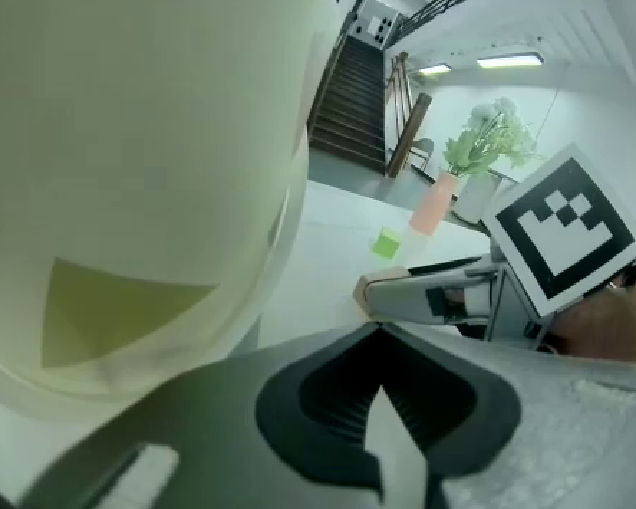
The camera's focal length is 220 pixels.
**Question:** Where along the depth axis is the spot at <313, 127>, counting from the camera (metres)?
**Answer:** 2.624 m

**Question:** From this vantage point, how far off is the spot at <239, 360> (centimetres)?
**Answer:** 7.9 cm

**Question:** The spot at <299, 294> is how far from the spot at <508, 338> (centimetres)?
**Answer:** 16.4 cm

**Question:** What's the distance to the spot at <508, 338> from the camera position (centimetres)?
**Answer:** 8.6 cm

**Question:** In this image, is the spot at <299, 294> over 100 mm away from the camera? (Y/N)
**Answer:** Y

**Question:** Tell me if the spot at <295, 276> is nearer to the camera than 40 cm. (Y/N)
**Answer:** Y

